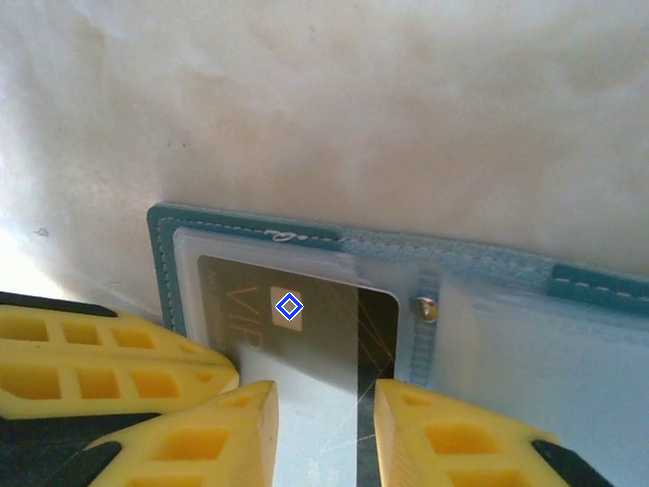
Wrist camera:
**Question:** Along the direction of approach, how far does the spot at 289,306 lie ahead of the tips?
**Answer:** roughly 0.7 inches

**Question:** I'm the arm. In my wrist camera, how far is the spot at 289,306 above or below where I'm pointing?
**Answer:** up by 0.6 inches

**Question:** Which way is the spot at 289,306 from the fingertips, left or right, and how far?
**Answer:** left by 0.4 inches

